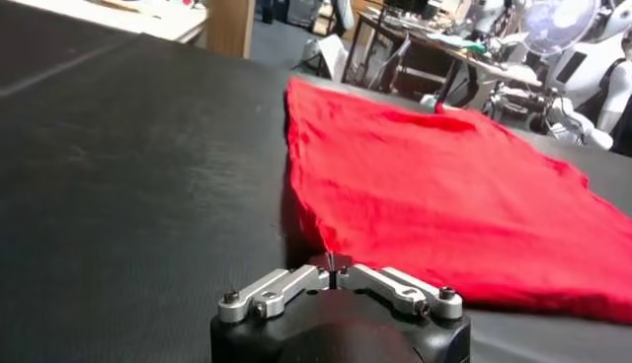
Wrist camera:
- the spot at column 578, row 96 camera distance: 1748 mm
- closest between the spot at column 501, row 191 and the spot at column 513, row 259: the spot at column 513, row 259
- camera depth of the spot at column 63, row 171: 246 mm
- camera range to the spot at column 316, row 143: 392 mm
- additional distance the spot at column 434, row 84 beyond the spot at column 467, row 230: 3574 mm
